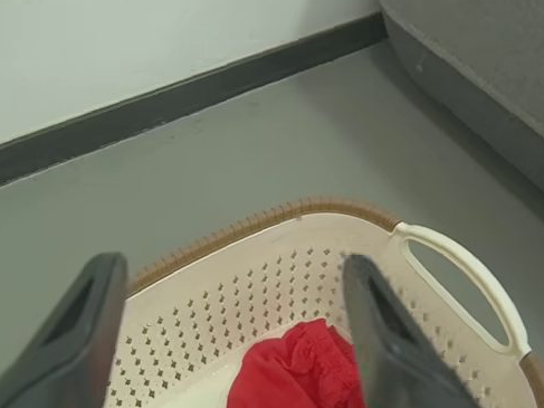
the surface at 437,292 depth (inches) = 15.1
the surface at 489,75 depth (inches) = 21.0
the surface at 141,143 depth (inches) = 24.5
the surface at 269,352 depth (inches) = 18.0
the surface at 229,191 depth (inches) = 23.2
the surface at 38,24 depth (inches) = 19.2
